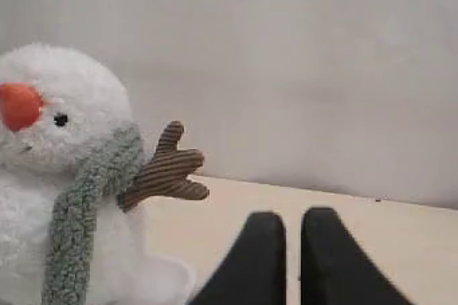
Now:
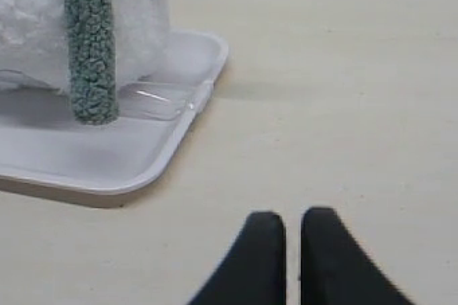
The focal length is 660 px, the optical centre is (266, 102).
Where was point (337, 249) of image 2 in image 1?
on the gripper
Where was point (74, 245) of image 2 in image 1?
out of view
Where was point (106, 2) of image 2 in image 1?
[89, 234]
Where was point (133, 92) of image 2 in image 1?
out of view
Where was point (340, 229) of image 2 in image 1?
on the gripper
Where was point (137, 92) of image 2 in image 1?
out of view
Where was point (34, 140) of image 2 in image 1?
out of view
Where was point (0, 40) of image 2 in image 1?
out of view
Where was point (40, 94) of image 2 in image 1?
out of view
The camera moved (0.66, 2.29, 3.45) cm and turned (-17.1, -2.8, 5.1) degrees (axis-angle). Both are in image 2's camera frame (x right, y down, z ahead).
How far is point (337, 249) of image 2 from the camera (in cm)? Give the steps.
Same point in image 1: it moves with the camera, so can't triangulate
Estimated depth ≈ 9.8 cm
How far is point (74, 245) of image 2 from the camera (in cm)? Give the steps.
Same point in image 1: out of view, so can't triangulate
Estimated depth ≈ 36.3 cm
